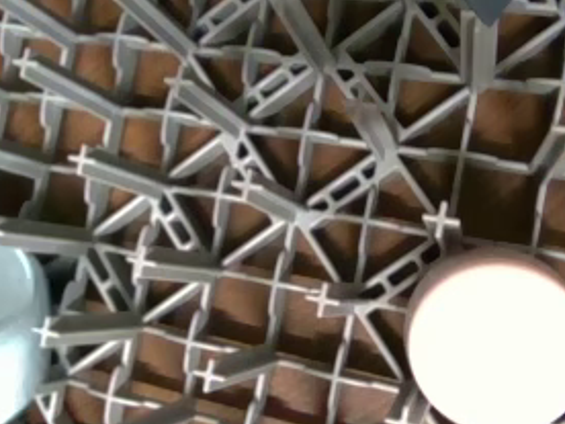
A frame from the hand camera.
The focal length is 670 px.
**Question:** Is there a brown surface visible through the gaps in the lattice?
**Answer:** Yes, there is.

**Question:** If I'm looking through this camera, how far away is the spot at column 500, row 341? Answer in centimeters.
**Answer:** 21.2 cm

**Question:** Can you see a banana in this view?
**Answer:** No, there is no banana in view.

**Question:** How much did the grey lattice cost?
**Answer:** I can't tell from the photo.

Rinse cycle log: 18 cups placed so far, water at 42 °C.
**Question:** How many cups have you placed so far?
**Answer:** 18 cups.

